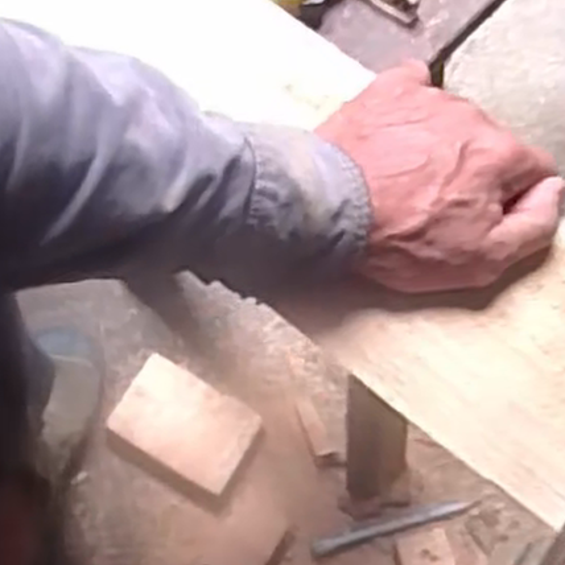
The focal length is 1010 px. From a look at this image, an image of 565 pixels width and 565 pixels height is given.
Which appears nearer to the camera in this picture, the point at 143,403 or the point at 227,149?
the point at 227,149

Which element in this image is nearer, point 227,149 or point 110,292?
point 227,149

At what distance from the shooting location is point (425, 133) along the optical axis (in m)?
0.459

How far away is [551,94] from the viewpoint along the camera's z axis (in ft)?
3.692

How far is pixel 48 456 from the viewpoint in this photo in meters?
0.837

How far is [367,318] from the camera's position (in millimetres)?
457

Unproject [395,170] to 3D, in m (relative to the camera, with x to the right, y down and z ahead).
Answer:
(0.049, -0.049, 0.446)

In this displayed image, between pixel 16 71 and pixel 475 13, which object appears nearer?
pixel 16 71

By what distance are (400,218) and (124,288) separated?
58.2cm

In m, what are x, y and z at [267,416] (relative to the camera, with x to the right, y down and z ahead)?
(-0.015, 0.122, 0.935)

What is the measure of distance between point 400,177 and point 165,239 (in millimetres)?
119

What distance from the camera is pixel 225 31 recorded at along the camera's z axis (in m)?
0.535

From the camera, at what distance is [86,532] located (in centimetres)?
88.3

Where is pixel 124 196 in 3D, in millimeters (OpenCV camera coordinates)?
(-56, -31, 356)

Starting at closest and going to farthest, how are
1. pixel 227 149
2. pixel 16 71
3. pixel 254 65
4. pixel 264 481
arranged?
pixel 16 71
pixel 227 149
pixel 254 65
pixel 264 481

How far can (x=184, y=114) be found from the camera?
0.381 metres

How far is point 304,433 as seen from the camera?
3.050 ft

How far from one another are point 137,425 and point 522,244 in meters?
0.525

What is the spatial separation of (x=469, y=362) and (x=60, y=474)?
0.498 m

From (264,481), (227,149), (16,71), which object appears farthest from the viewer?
(264,481)

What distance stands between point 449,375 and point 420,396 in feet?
0.054

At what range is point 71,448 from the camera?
86.5cm

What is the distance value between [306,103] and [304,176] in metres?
0.107
